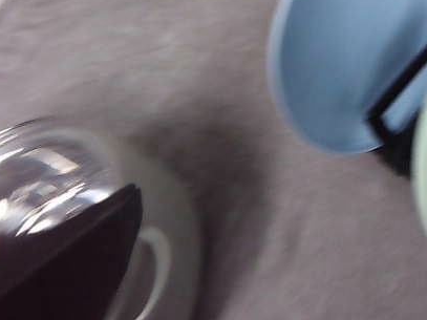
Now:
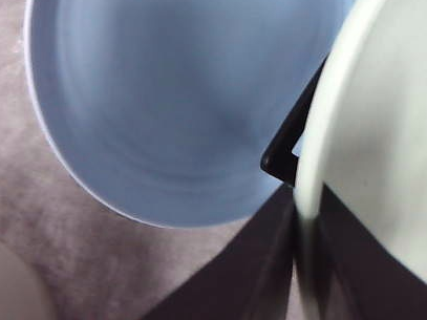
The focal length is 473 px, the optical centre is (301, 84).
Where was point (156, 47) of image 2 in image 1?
[319, 37]
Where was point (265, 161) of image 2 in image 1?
[369, 117]
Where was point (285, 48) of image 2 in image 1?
[385, 53]
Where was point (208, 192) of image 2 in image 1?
[328, 133]
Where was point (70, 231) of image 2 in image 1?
[204, 166]
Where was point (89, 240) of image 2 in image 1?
[218, 173]
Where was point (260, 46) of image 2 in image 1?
[371, 49]
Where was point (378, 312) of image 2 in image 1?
on the gripper
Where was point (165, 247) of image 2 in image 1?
[275, 181]
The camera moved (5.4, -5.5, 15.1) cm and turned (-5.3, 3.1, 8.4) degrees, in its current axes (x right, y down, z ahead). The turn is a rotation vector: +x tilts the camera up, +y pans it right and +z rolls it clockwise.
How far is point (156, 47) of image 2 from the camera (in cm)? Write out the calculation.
Match in image 1: (319, 37)
Lens distortion: small
Without the rotation = (319, 37) rotated by (5.3, -3.1, -8.4) degrees = (283, -8)
Shift in x = 283 - 156 = 127 px
Pixels from centre = 283 - 301 = -18 px
Depth = (focal length * move right - pixels from centre * move ahead) / shift = (473 * 5.4 - (-18) * 15.1) / 127 = (2554.2 - (-271.8)) / 127 = 2826 / 127 = 22.3 cm
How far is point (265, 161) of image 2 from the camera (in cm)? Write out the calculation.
Match in image 1: (369, 117)
Lens distortion: small
Without the rotation = (369, 117) rotated by (5.3, -3.1, -8.4) degrees = (344, 65)
Shift in y = 65 - 161 = -96 px
Pixels from centre = 65 - 84 = -19 px
Depth = (focal length * move down - pixels from centre * move ahead) / shift = (473 * (-5.5) - (-19) * 15.1) / (-96) = (-2601.5 - (-286.9)) / (-96) = -2314.6 / (-96) = 24.1 cm
